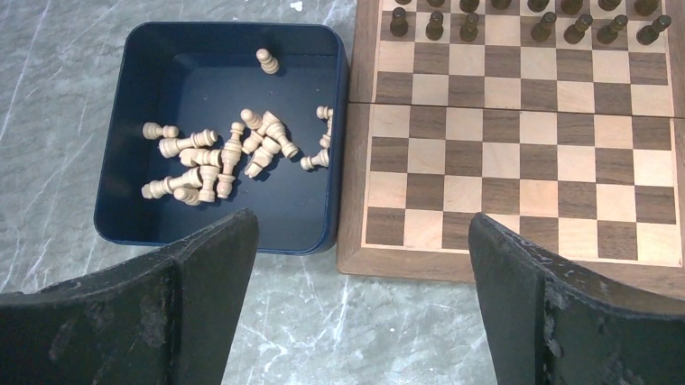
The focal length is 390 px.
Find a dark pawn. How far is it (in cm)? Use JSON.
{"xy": [648, 33], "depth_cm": 32.3}
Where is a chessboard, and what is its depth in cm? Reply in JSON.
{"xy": [521, 130], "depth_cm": 32.5}
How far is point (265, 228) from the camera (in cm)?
34.5
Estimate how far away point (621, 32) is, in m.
0.336
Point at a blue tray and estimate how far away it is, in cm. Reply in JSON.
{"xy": [194, 78], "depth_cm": 37.5}
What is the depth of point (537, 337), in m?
0.085
